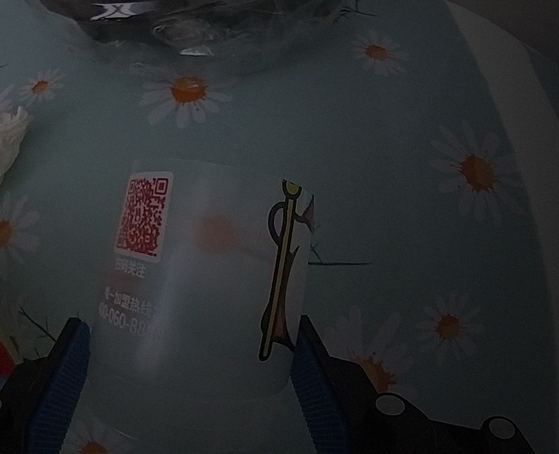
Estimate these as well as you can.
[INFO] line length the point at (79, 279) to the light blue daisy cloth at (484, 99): 27.5cm
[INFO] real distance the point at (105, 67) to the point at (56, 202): 10.3cm
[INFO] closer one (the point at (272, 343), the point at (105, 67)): The point at (272, 343)
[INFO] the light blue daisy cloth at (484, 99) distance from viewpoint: 24.3cm
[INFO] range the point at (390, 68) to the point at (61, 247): 23.2cm
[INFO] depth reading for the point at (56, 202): 21.4cm
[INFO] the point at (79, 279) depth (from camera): 19.8cm
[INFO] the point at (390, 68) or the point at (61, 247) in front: The point at (61, 247)
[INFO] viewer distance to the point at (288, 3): 19.2cm
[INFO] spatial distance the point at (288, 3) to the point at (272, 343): 17.1cm
